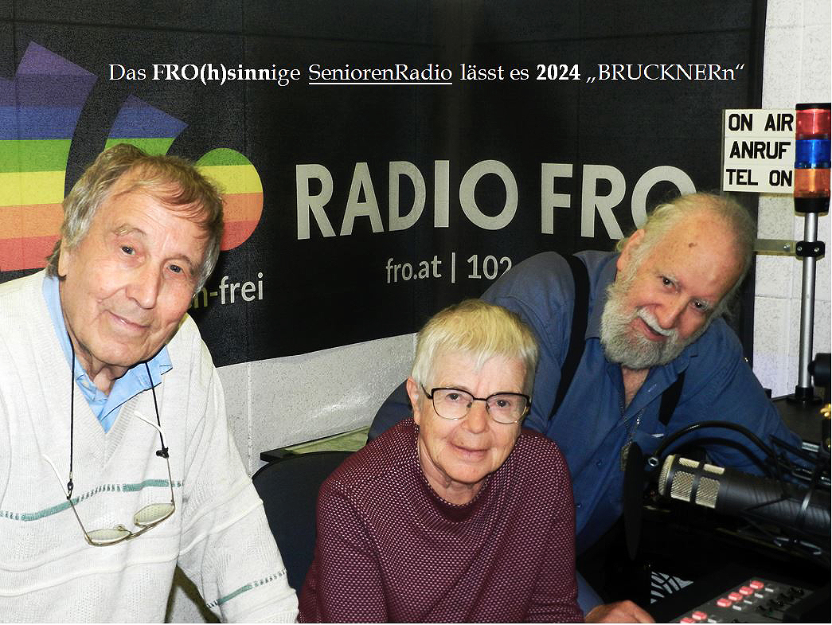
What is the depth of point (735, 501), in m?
1.38
